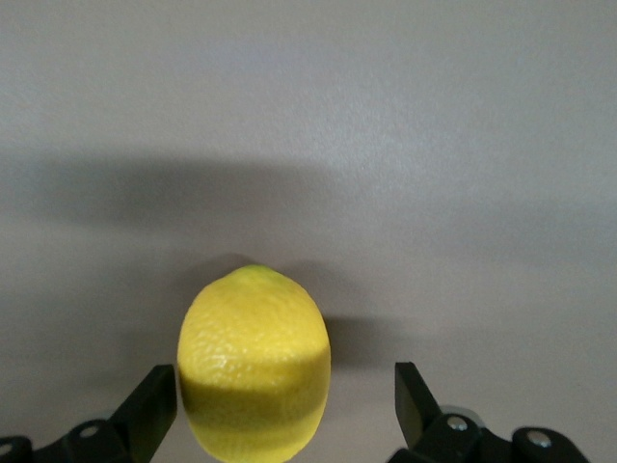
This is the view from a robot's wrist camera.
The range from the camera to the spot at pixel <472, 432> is 10.0 cm.
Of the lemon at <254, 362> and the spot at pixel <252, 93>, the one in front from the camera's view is the lemon at <254, 362>.
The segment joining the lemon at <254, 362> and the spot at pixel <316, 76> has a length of 11.8 cm.
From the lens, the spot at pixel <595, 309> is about 19.0 cm away.
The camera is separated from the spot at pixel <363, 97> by 16.3 cm.
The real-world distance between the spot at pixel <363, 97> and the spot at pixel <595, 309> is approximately 16.0 cm.
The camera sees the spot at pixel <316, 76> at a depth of 16.0 cm.
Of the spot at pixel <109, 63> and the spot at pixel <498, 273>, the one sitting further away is the spot at pixel <498, 273>.
